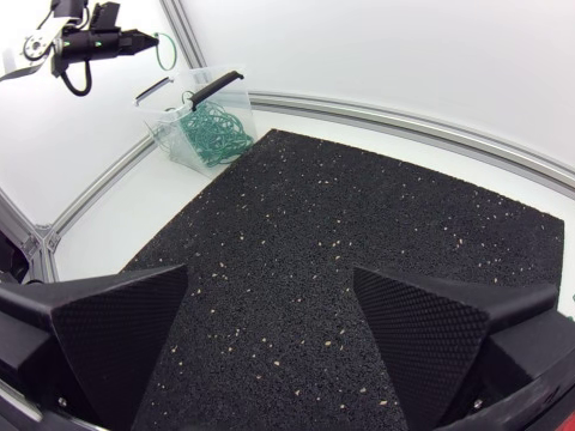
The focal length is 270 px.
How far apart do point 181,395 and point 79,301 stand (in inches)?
11.82

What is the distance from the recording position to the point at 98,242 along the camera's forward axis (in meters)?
0.500

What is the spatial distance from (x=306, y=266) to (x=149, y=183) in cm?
46.2

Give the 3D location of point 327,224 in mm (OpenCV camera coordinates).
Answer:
(56, 13, 376)

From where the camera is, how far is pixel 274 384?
0.250 m

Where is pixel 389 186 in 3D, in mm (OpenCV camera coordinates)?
(155, -43, 391)

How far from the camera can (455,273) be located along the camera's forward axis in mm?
276

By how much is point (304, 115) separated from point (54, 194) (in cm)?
71.6

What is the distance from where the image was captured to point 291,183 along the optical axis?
1.467 feet

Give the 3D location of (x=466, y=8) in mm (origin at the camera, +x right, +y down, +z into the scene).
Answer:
(280, -306, 253)

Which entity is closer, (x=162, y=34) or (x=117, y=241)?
(x=117, y=241)

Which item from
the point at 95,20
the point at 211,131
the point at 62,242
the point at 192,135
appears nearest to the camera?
the point at 95,20

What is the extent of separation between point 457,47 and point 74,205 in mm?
942

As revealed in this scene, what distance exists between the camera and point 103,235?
20.20 inches

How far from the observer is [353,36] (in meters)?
0.425

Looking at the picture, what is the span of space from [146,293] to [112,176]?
74.7 cm

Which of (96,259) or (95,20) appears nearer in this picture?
(95,20)

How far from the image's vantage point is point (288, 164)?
1.586ft

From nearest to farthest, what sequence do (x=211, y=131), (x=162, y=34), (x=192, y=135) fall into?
1. (x=192, y=135)
2. (x=211, y=131)
3. (x=162, y=34)

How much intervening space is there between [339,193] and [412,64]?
278mm

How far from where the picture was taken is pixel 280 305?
31.3cm

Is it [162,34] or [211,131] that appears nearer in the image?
[211,131]

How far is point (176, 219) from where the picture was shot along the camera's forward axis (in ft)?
1.519
